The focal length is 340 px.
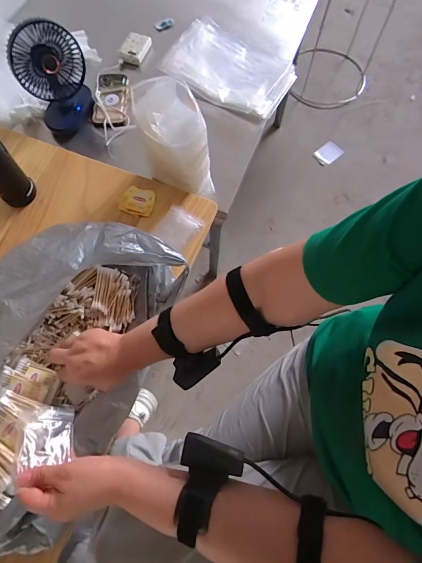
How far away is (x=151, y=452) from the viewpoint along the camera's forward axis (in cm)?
60.3

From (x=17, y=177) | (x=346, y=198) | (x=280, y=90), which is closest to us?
(x=17, y=177)

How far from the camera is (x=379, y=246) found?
29.9cm

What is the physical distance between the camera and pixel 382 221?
0.301 meters

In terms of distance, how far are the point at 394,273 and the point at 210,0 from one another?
4.261ft

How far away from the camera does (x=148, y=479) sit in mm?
375

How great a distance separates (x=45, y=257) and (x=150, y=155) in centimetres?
29.5

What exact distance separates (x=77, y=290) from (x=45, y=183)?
30.0 centimetres

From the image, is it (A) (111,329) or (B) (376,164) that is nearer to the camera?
(A) (111,329)

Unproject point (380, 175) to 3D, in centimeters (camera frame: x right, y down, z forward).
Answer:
(69.2, -43.2, 138.6)

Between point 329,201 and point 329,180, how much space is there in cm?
9.6

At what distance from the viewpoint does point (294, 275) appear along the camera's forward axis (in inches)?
14.95

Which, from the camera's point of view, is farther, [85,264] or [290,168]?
[290,168]

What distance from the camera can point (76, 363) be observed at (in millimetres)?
492

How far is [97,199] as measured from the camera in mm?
738

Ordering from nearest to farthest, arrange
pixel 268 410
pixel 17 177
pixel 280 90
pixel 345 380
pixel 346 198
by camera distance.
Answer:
1. pixel 345 380
2. pixel 268 410
3. pixel 17 177
4. pixel 280 90
5. pixel 346 198

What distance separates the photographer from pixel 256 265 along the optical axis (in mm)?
393

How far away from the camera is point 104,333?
1.706 feet

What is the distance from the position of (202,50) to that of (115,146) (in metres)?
0.365

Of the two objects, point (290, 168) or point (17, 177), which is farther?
point (290, 168)

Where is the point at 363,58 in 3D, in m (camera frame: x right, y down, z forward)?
(0.835, -1.221, 1.860)

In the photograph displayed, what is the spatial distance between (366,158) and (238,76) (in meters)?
0.778

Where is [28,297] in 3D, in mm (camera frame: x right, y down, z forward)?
(-275, 23, 514)
